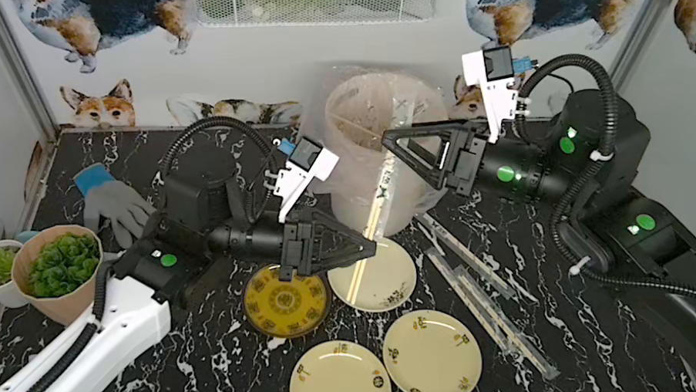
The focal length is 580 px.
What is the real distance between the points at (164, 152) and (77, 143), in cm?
19.5
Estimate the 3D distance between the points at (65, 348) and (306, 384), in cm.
48.4
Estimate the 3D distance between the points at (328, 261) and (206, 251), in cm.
13.2
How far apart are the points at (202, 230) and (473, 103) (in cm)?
86.4
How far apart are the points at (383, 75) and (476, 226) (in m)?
0.340
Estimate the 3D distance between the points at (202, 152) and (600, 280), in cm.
39.1
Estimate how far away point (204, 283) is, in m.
0.568
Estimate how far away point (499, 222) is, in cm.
108.2
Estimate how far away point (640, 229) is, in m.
0.494
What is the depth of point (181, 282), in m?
0.543
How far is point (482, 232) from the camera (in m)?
1.070
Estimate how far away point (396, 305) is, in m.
0.961
